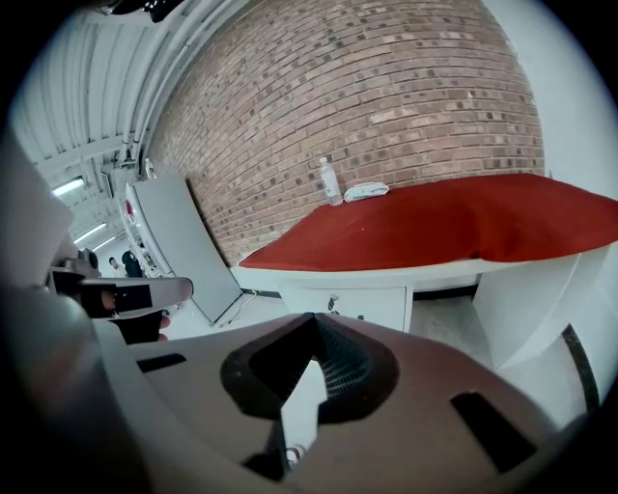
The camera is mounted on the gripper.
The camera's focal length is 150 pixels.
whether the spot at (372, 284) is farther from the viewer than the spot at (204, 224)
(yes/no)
no
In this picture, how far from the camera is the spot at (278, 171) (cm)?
82.6 cm
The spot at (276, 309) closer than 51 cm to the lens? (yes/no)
no
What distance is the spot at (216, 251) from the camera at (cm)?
142.1 cm
